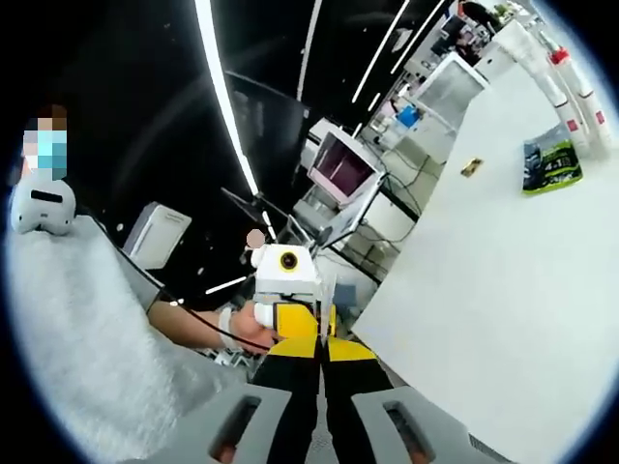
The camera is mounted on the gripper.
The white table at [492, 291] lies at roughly 0.17 m from the camera.
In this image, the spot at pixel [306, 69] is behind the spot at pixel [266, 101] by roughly 1.91 m.
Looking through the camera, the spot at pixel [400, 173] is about 3.33 m away.
